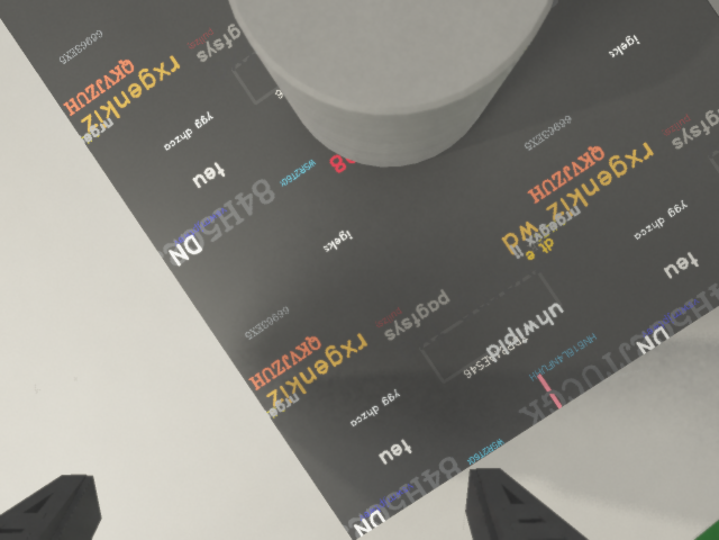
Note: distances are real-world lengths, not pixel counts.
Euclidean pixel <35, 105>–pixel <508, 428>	15.3cm
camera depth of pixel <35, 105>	16.4cm
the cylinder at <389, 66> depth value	8.6cm
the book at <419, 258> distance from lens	14.3cm
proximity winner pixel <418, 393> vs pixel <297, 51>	Pixel <297, 51>
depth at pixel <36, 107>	16.4cm
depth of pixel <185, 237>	14.6cm
